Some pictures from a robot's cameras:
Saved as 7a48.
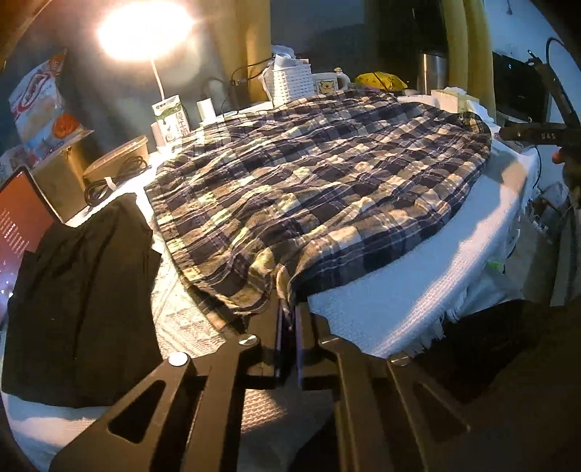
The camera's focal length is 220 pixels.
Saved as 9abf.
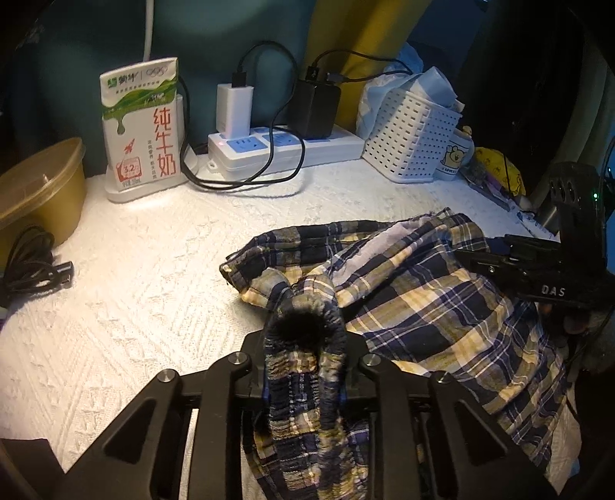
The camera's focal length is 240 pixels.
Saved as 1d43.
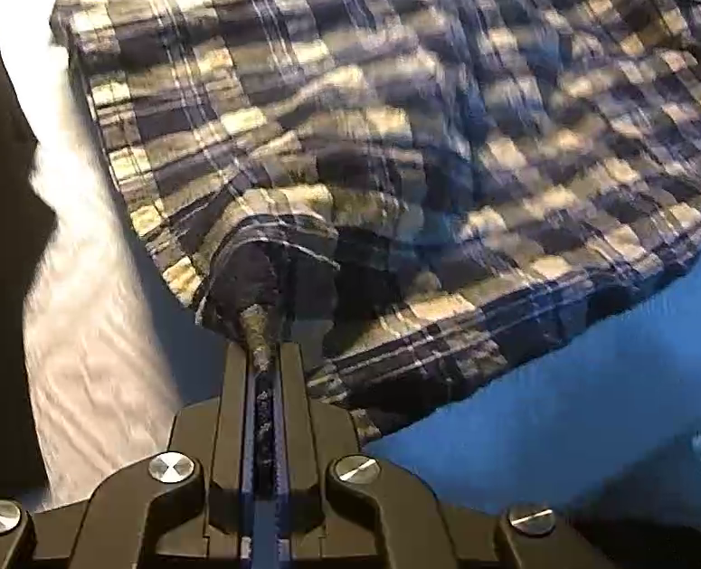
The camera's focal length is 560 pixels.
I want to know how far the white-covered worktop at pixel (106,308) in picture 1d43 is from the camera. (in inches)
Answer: 7.0 in
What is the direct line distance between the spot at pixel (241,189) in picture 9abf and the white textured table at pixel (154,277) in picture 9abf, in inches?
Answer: 4.4 in
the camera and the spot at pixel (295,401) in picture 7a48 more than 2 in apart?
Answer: yes
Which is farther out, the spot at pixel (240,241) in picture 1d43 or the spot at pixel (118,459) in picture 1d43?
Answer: the spot at pixel (118,459) in picture 1d43
